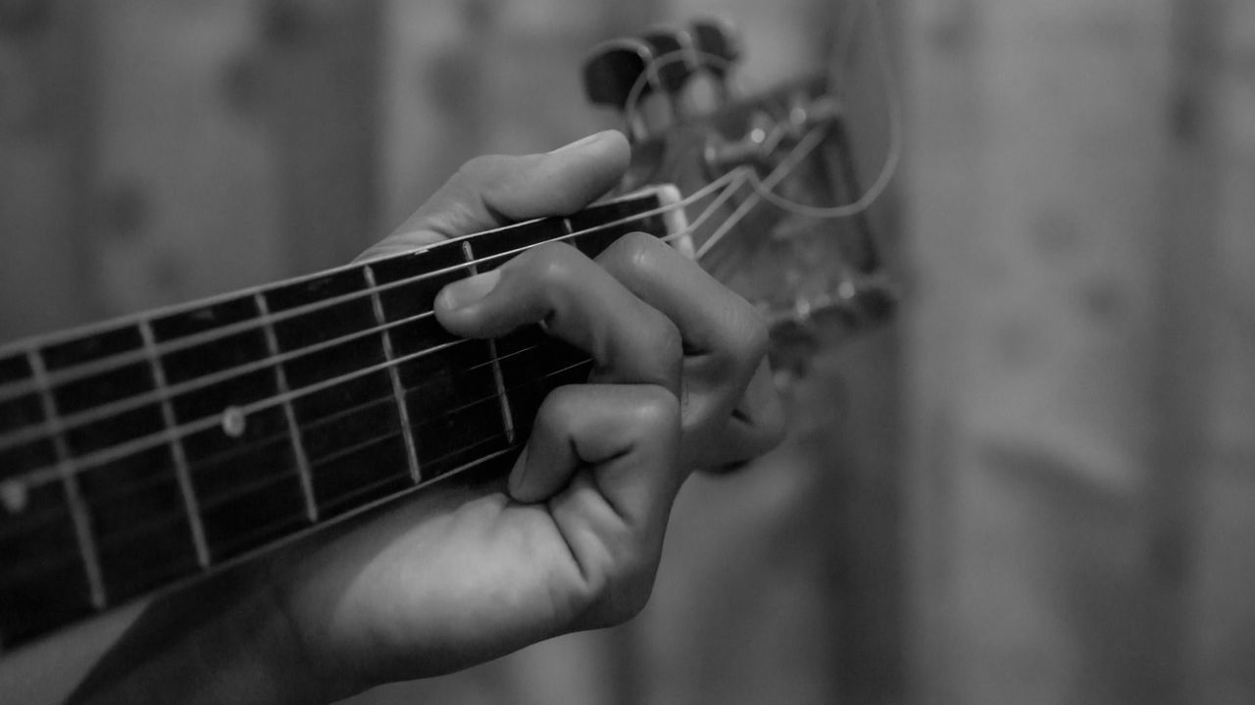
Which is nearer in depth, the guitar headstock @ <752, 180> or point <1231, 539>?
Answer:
the guitar headstock @ <752, 180>
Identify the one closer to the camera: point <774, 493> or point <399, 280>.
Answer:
point <399, 280>
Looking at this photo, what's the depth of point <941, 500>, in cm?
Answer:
37.6 cm
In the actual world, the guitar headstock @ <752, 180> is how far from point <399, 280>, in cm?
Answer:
9.8 cm
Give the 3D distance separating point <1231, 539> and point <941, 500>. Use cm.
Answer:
10.2 cm
